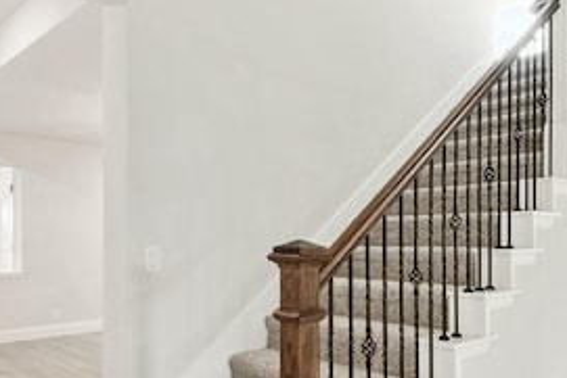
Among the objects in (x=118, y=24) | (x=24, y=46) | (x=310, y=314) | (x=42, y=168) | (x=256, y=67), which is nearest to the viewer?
(x=310, y=314)

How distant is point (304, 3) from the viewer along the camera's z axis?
12.4 ft

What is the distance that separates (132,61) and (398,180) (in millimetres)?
1427

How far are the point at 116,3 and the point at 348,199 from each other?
195 centimetres

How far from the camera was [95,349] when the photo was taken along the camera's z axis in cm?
642

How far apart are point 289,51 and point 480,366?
2185 millimetres

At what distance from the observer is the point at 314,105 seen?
380 cm

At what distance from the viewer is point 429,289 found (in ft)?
9.43

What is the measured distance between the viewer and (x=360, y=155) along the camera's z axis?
4.13 metres

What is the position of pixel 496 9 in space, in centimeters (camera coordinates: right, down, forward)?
(211, -174, 582)

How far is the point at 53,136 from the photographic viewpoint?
7.56 metres

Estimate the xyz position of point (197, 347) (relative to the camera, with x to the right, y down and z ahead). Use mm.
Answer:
(-464, 869, 3000)

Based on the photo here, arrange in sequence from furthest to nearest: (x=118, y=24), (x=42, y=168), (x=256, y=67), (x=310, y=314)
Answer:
1. (x=42, y=168)
2. (x=256, y=67)
3. (x=118, y=24)
4. (x=310, y=314)

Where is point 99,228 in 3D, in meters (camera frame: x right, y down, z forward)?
(-2.53, 0.58, 7.79)

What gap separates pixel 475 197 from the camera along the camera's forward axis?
349 centimetres

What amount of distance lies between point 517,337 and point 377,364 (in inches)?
29.1

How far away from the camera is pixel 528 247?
3.05m

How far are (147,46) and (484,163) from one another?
2.35 metres

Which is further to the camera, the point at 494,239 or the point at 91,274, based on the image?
the point at 91,274

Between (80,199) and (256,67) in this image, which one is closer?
(256,67)

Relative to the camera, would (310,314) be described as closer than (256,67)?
Yes

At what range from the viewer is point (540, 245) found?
3.14 m

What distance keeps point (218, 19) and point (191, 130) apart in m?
0.67
